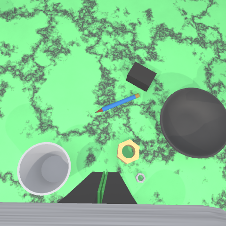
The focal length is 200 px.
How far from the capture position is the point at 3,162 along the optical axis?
36.7 centimetres

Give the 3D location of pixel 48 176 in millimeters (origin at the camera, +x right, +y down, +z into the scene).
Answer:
(-111, 110, 361)

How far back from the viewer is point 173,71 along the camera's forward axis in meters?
0.440

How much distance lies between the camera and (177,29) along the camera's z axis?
1.548 feet

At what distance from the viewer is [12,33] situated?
0.440 m

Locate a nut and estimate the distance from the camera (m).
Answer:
[134,149], 0.369 m

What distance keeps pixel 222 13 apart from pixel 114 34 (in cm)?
28.4

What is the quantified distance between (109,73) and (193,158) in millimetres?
241

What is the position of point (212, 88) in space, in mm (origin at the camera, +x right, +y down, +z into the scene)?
(217, -54, 435)

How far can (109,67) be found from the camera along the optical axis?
1.420 feet

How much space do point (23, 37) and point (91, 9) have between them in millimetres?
163

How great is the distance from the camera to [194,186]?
14.73 inches

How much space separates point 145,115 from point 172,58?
0.150 meters

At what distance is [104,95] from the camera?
414 millimetres

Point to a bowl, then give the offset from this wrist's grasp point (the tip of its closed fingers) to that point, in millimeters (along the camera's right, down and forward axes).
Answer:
(195, 123), offset (172, -24, 269)

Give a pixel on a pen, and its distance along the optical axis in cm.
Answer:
(119,103), 40.2 cm

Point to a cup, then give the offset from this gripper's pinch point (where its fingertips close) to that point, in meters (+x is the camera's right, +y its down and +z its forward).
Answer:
(44, 168), offset (-0.116, 0.053, 0.228)

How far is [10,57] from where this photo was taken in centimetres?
42.4

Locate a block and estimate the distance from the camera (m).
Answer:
[141,76], 0.400 m
